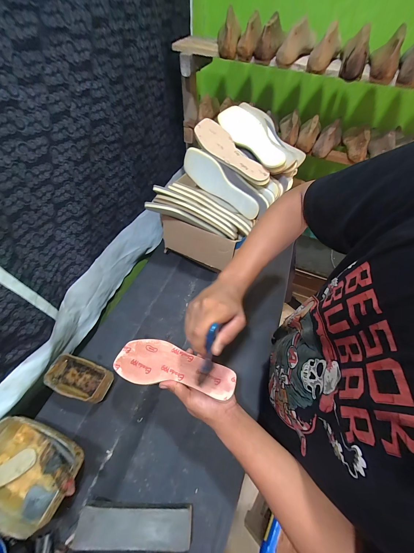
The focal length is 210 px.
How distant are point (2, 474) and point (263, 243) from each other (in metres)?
0.649

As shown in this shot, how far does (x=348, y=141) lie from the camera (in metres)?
0.770

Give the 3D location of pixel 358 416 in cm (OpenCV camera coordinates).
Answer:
(14.4, 13.3, 20.3)

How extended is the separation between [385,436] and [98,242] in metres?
0.821

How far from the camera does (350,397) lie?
0.715 ft

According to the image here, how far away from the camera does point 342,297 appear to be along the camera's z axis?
0.263 m

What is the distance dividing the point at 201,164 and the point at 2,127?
407 mm

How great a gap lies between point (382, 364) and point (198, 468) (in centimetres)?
44.2

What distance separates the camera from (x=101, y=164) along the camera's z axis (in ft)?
2.126

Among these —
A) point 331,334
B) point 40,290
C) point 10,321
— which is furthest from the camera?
point 40,290

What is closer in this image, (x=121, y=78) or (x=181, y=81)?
(x=121, y=78)

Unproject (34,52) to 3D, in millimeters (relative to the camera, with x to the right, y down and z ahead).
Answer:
(-333, -431, 410)

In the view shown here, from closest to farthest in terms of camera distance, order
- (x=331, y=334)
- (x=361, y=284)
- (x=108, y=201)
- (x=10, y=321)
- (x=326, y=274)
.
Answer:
1. (x=361, y=284)
2. (x=331, y=334)
3. (x=10, y=321)
4. (x=108, y=201)
5. (x=326, y=274)

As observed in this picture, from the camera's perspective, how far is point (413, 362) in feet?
0.566

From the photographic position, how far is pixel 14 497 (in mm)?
400

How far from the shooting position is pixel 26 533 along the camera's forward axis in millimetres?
344

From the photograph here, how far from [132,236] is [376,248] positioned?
34.70 inches

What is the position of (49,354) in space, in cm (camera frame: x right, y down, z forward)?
(-46.4, 23.0, 62.6)

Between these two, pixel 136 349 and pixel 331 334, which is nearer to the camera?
pixel 331 334

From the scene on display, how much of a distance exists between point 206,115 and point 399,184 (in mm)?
744

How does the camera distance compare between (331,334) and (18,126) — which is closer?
(331,334)

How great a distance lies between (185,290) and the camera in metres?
0.706

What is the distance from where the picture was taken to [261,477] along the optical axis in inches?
12.37
